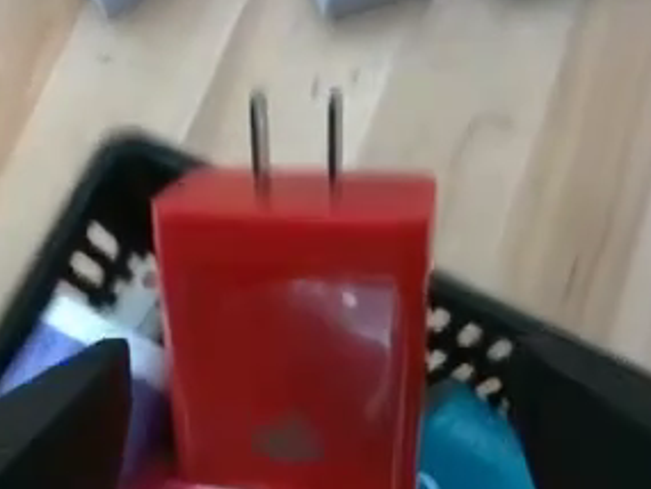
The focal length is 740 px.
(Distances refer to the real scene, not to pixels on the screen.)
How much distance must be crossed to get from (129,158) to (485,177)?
103 millimetres

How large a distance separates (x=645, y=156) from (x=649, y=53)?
0.031 metres

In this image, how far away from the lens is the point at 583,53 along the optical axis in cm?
21.9

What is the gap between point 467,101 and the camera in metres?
0.213

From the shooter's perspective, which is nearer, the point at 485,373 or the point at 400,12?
the point at 485,373

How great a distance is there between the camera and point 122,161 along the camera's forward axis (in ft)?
0.495

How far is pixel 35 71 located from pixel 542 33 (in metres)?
0.146

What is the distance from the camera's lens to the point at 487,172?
20.9 centimetres

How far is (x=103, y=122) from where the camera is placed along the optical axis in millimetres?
203

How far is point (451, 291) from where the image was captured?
15.9 cm

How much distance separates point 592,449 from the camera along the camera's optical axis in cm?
8.9

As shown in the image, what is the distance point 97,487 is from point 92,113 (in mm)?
138

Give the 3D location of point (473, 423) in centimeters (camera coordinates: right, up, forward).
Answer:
(3.0, -3.7, 15.5)

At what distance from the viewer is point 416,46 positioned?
0.215m

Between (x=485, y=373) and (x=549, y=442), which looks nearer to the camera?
(x=549, y=442)

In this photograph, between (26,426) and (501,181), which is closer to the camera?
(26,426)

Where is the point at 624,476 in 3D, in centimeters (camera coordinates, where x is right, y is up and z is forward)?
(3.2, -2.5, 8.3)
